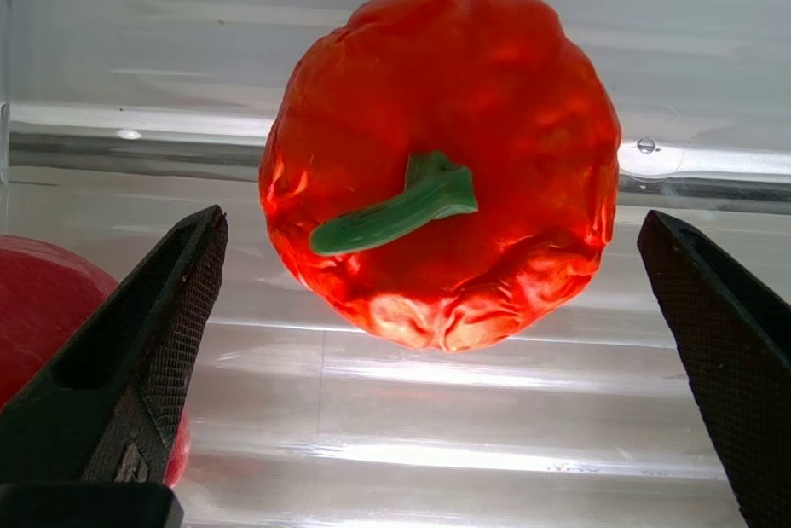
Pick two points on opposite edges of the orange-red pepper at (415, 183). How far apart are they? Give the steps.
Physical size: about 7.4 cm
Endpoints: (287, 266), (593, 69)
Size in pixels = sqrt((593 - 287)^2 + (266 - 69)^2) = 364 px
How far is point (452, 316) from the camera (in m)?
0.109
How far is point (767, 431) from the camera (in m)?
0.079
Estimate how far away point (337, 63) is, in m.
0.106
